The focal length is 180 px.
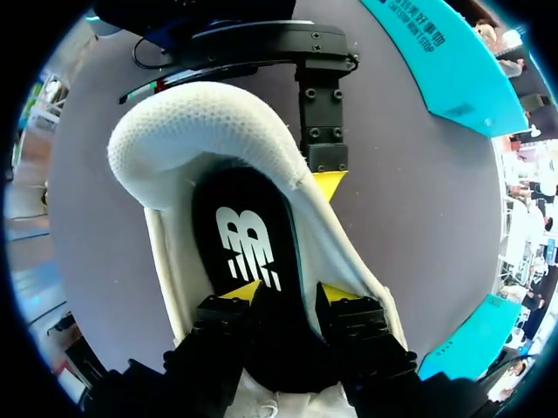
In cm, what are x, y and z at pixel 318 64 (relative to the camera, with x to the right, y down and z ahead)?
(1.2, -6.6, 6.0)

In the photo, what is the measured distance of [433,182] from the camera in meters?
0.171

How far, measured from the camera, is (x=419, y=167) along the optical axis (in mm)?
167

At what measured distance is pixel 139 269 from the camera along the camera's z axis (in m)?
0.128

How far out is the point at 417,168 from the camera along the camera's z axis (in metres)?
0.166

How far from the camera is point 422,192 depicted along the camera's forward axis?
16.8 centimetres

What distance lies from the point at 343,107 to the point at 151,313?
0.945 feet

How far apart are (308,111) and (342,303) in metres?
0.093

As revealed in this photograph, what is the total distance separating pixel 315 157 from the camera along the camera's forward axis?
0.274ft

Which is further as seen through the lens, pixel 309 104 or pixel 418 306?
pixel 418 306

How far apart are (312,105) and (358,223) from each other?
11.2 cm

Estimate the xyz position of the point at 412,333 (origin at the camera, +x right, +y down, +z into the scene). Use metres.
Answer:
(0.175, 0.171, 0.179)

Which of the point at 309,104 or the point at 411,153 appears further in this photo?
the point at 411,153

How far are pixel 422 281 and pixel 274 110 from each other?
251mm

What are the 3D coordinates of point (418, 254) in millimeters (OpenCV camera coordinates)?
(147, 46, 170)

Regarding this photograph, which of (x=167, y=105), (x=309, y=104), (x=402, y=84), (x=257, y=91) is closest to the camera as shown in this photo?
(x=167, y=105)

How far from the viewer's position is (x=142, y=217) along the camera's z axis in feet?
0.419

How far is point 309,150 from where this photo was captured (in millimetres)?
82

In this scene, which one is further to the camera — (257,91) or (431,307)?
(431,307)

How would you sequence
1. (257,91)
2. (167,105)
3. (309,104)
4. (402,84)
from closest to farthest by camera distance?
(167,105)
(309,104)
(257,91)
(402,84)

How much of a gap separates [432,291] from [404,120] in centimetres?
22.2

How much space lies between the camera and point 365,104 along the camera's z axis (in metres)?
0.154

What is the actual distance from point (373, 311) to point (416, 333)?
228 mm
